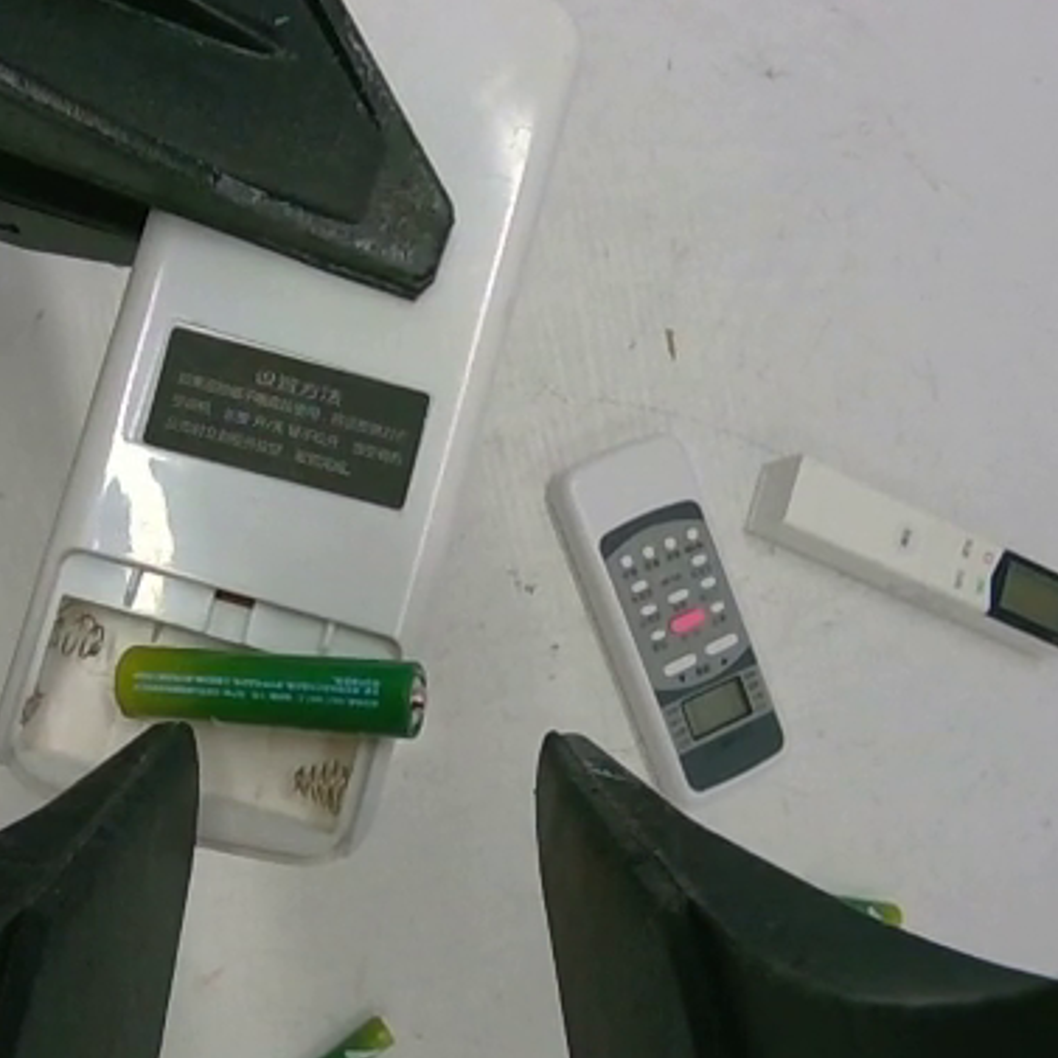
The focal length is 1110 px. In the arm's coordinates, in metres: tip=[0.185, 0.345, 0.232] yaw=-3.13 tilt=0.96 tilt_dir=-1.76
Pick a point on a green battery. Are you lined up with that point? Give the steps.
Green battery: at (369, 697)
Going straight down, the gripper lands at: (349, 752)
Error right in the picture: about -0.001 m
Error up in the picture: about 0.008 m
Picture right, in the arm's axes = (cos(yaw), sin(yaw)) = (cos(-3.13), sin(-3.13)) = (-1.000, -0.012)
Picture up, in the arm's axes = (-sin(yaw), cos(yaw)) = (0.012, -1.000)
Move = error right * picture right + error up * picture up = -0.001 * (-1.000, -0.012) + 0.008 * (0.012, -1.000) = (0.001, -0.008) m
Target = tip + move = (0.185, 0.345) + (0.001, -0.008) = (0.186, 0.337) m
Length of the move = sqrt(0.001^2 + (-0.008)^2) = 0.008 m
Lined up (within 0.02 m)? 0.008 < 0.02, so yes
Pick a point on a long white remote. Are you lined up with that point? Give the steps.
Long white remote: at (630, 514)
Going straight down, the gripper lands at: (349, 752)
Error right in the picture: about 0.157 m
Error up in the picture: about 0.073 m
Picture right, in the arm's axes = (cos(yaw), sin(yaw)) = (cos(-3.13), sin(-3.13)) = (-1.000, -0.012)
Picture up, in the arm's axes = (-sin(yaw), cos(yaw)) = (0.012, -1.000)
Move = error right * picture right + error up * picture up = 0.157 * (-1.000, -0.012) + 0.073 * (0.012, -1.000) = (-0.156, -0.075) m
Target = tip + move = (0.185, 0.345) + (-0.156, -0.075) = (0.029, 0.270) m
Length of the move = sqrt((-0.156)^2 + (-0.075)^2) = 0.173 m
Lined up (within 0.02 m)? 0.173 >= 0.02, so no
